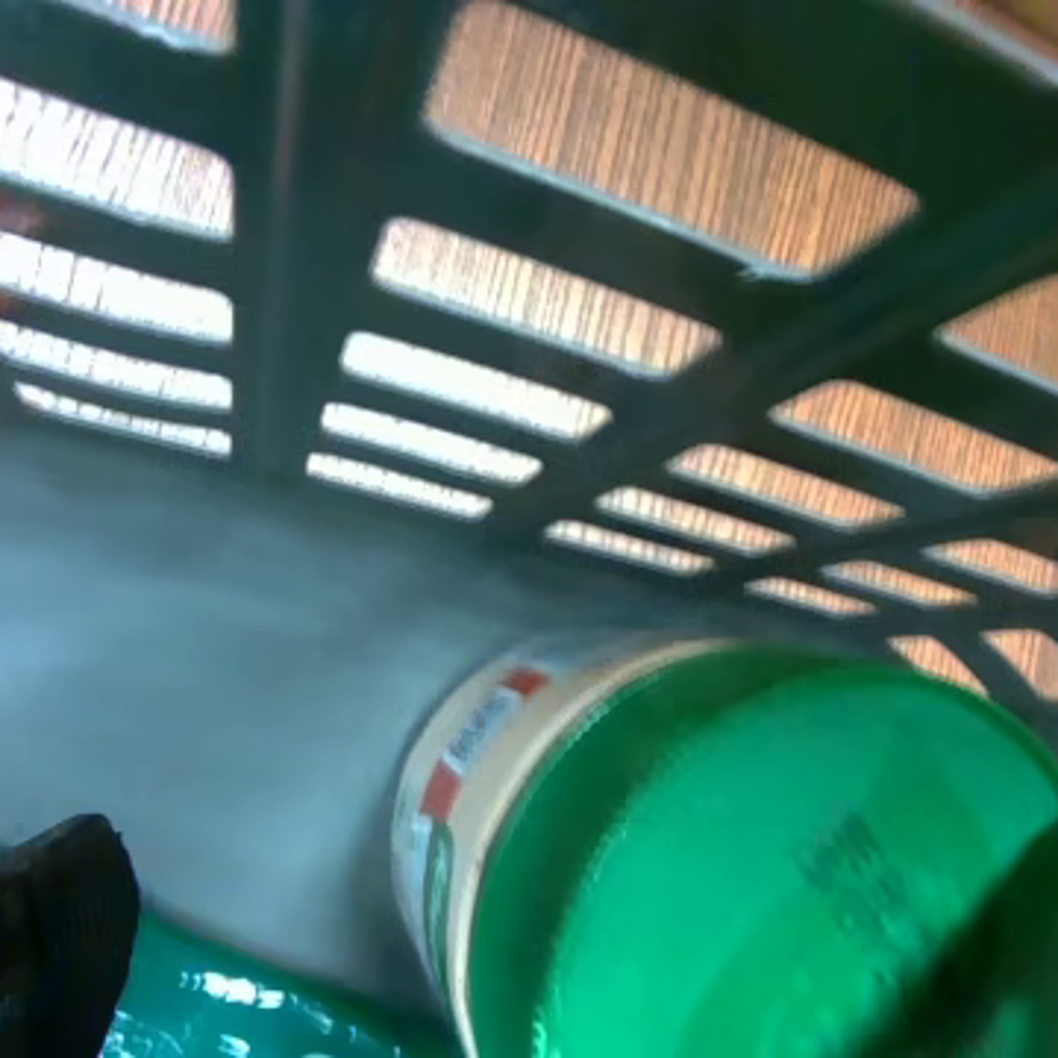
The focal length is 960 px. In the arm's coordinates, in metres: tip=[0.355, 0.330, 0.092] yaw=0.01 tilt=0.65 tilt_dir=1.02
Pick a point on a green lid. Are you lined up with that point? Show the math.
Green lid: at (797, 880)
Spot straight below the gripper: (619, 868)
Gap right in the picture ≈ 0.012 m
Gap up in the picture ≈ 0.001 m
Picture right, in the arm's axes = (cos(yaw), sin(yaw)) = (cos(0.01), sin(0.01)) = (1.000, 0.010)
Picture up, in the arm's axes = (-sin(yaw), cos(yaw)) = (-0.010, 1.000)
Move = gap right × picture right + gap up × picture up = 0.012 × (1.000, 0.010) + 0.001 × (-0.010, 1.000) = (0.012, 0.001) m
New position = tip + move = (0.355, 0.330) + (0.012, 0.001) = (0.367, 0.331) m
Distance to move = √(0.012² + 0.001²) = 0.012 m
Lined up (within 0.02 m)? 0.012 < 0.02, so yes
